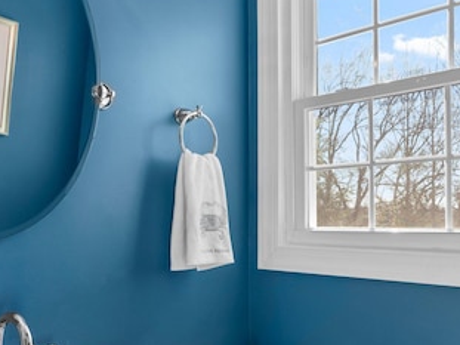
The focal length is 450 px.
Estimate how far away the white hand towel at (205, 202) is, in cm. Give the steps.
Edge pixels: (201, 153), (201, 270)
Actual size ≈ 34.7 cm
Size in pixels = 270 - 153 = 117 px
Depth = focal length · actual size / size in pixels = 450 · 34.7 / 117 = 133.5 cm
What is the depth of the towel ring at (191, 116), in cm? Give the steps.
Edge pixels: (181, 108), (181, 151)
Actual size ≈ 13.5 cm
Size in pixels = 151 - 108 = 43 px
Depth = focal length · actual size / size in pixels = 450 · 13.5 / 43 = 141.3 cm
